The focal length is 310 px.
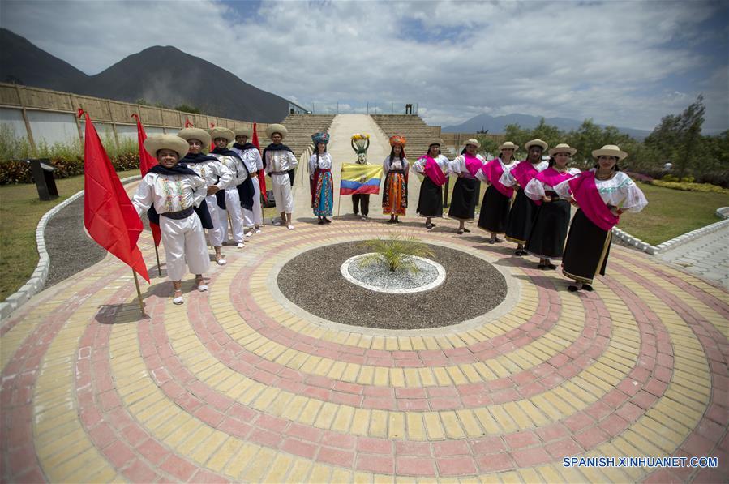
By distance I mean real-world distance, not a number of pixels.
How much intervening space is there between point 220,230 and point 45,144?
15.3 meters

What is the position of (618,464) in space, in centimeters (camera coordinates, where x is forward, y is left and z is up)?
(215, -175, -154)

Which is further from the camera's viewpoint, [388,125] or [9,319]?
[388,125]

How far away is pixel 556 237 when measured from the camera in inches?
210

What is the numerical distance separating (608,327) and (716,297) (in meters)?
2.31

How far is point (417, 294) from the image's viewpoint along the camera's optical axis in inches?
177

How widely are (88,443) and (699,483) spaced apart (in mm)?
4149

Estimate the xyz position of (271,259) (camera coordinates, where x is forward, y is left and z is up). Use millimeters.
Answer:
(5746, 1721, -329)

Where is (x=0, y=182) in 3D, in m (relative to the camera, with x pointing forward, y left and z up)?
(12.12, 14.17, 2.30)

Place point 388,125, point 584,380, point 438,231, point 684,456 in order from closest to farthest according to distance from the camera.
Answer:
point 684,456 → point 584,380 → point 438,231 → point 388,125

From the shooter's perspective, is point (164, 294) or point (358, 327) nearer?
point (358, 327)

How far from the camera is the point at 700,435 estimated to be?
237 centimetres

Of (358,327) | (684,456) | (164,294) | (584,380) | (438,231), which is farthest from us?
(438,231)

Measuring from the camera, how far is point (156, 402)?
2.57 m

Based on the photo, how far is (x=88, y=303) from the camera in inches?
161

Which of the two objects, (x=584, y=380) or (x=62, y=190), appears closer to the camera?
(x=584, y=380)

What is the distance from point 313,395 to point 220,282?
9.38 ft

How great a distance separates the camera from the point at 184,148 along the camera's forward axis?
4031mm

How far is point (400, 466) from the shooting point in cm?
209

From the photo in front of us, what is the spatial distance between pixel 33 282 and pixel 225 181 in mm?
3027

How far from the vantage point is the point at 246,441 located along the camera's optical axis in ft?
7.37

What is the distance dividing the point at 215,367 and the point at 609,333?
438cm

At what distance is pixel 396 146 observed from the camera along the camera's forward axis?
796 cm
